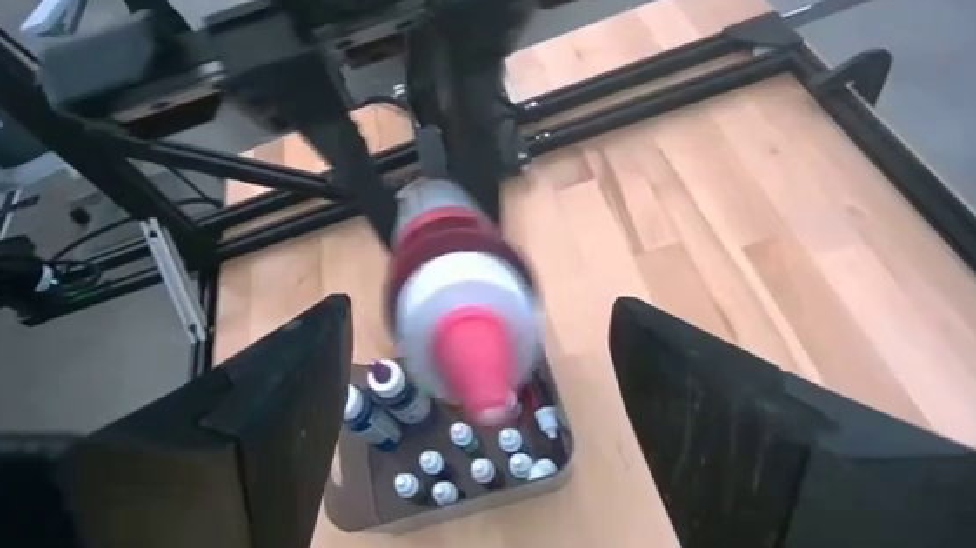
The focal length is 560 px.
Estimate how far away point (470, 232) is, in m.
0.12
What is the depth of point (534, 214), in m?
0.62
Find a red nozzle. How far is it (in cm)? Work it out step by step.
Pixel: (472, 350)
Edges: (474, 308), (474, 420)
Span in pixels = 420 − 308 = 112 px
Physical span ≈ 2.0 cm
Depth = focal length × physical span / span in pixels = 560 × 2.0 / 112 = 10.0 cm
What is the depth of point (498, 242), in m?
0.13
